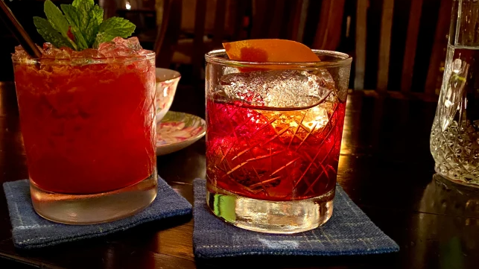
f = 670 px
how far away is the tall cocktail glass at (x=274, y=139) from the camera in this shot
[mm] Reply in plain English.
The camera's distance to the tall cocktail glass at (x=274, y=139) comes out to 377 millimetres.
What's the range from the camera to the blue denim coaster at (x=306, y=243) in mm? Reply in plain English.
The estimated depth of the blue denim coaster at (x=306, y=243) from the camera is 362 millimetres.
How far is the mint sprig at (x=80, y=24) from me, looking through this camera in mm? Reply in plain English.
The z-distance from the camera to the mint sprig at (x=80, y=24) is 398 millimetres.
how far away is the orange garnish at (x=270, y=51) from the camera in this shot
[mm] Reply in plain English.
The orange garnish at (x=270, y=51) has a depth from the camera of 389 millimetres.
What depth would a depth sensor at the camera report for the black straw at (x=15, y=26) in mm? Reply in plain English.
The range from the camera to the black straw at (x=15, y=26) is 383 millimetres.
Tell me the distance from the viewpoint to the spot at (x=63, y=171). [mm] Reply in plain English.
The camera sees the spot at (x=63, y=171) at a depth of 394 millimetres.
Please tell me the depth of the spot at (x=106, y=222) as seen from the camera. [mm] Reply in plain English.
Along the camera's viewing axis, the spot at (x=106, y=222) is 389 millimetres out.
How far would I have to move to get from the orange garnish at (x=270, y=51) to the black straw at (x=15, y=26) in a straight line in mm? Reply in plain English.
Going straight from the orange garnish at (x=270, y=51) to the black straw at (x=15, y=26) covers 147 millimetres.
